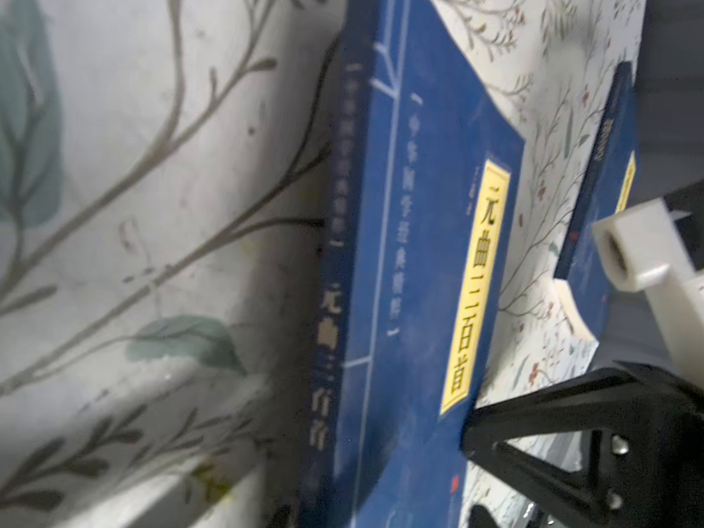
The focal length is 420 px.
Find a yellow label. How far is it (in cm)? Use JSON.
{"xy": [495, 181], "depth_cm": 15.0}
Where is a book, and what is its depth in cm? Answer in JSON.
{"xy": [578, 278], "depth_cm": 33.0}
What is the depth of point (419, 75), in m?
0.090
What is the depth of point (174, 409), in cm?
8.6
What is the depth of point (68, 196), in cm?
6.5
